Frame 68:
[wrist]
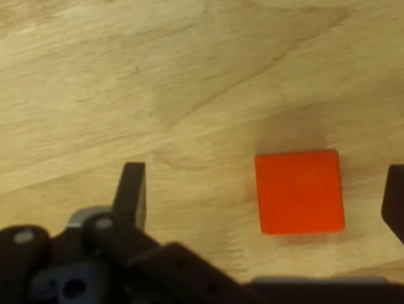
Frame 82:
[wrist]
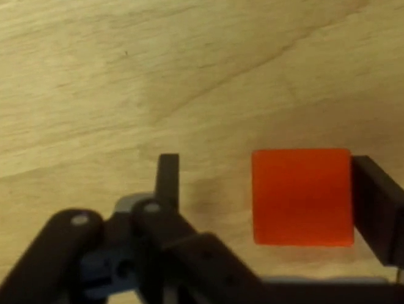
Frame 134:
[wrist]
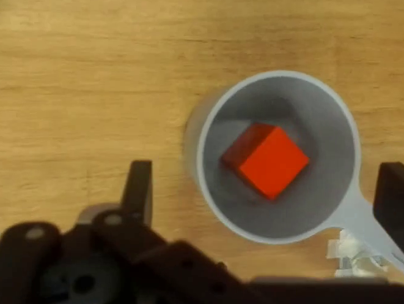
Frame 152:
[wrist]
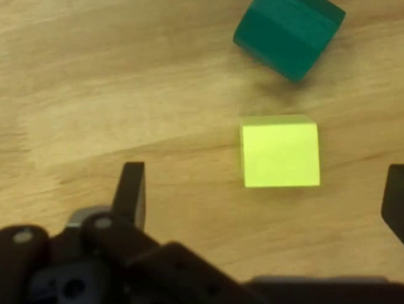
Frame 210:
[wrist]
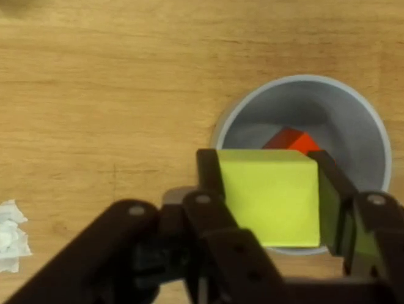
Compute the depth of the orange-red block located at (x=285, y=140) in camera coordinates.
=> 25.1 centimetres.
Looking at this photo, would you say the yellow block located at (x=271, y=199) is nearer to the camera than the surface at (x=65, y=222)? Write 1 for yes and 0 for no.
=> 1
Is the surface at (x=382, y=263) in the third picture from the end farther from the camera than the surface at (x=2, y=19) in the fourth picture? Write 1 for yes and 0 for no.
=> 1
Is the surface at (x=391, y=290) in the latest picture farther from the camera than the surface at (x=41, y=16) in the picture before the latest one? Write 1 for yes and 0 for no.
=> 0
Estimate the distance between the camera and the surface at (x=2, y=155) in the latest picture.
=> 25.5 centimetres.
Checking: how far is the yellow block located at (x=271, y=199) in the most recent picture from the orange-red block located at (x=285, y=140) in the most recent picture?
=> 10.3 centimetres.
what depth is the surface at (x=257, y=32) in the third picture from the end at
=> 27.2 centimetres.
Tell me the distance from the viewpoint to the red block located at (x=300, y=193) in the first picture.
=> 18.0 centimetres.
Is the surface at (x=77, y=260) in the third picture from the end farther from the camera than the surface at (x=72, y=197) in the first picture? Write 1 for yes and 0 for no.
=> 0
